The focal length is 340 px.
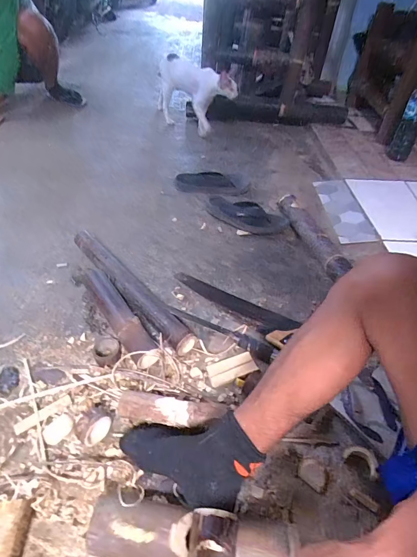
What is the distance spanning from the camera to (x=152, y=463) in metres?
0.546

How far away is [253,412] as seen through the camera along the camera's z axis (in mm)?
511

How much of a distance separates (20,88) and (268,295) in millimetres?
1587

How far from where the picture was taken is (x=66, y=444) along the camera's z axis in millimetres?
631

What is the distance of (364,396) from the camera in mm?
676

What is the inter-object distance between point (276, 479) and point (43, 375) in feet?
1.665

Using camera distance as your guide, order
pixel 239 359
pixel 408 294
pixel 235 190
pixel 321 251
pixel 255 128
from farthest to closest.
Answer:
1. pixel 255 128
2. pixel 235 190
3. pixel 321 251
4. pixel 239 359
5. pixel 408 294

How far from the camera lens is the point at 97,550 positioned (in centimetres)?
49.2

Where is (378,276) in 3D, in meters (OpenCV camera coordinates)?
(0.231, -0.003, 0.461)

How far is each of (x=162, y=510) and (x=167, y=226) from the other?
0.777m

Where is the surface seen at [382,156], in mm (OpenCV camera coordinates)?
(695, -485, 1355)

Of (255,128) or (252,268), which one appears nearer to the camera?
(252,268)

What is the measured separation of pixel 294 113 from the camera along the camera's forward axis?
1.573 metres

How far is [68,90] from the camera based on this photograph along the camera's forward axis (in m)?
1.722

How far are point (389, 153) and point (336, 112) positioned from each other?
0.356 meters

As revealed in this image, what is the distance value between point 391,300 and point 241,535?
39.5 centimetres

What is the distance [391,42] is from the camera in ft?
4.525

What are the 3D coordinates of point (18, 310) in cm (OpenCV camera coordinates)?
(-46.9, 7.8, 83.5)

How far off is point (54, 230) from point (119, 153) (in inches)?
18.55

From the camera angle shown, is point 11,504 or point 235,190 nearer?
point 11,504

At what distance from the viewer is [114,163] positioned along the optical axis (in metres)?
1.312

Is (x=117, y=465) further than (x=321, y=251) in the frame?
No

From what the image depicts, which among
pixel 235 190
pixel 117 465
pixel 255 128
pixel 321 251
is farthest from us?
pixel 255 128
